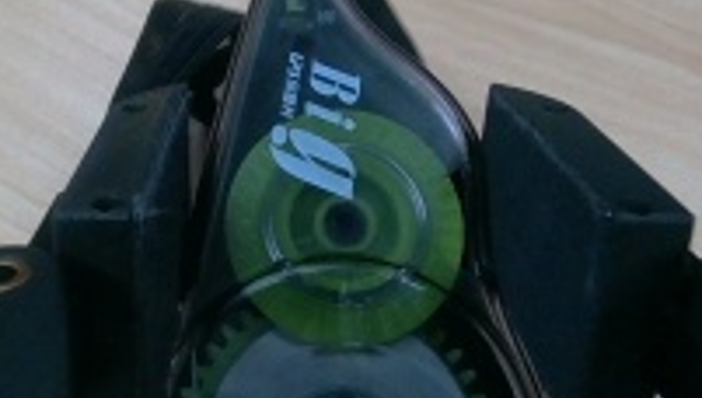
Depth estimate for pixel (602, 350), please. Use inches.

3.1

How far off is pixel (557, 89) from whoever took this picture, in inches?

10.5

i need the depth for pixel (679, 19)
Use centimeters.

28.3

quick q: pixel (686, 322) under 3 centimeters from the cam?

No.

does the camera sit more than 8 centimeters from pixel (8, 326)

No.

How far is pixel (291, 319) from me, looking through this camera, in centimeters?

8.2

